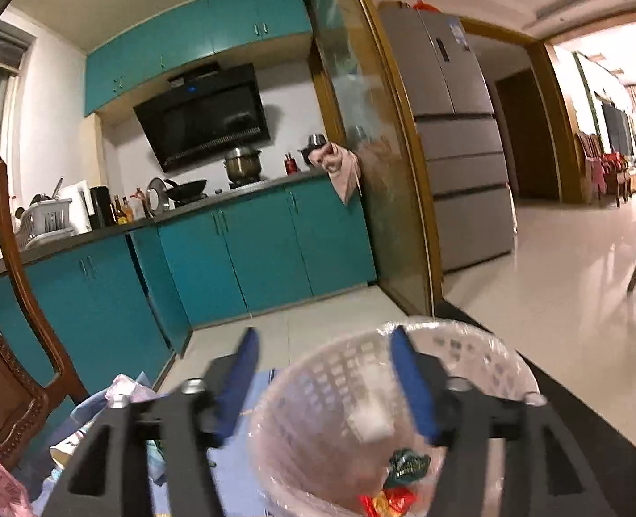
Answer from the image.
* **point column 220, row 318 depth:** 1.69 m
* **estimated depth of point column 194, row 218:** 1.53 m
* **nearest to cam (point column 122, row 176|point column 501, row 214):** point column 501, row 214
* **point column 504, row 432 distance from lens:** 0.06 m
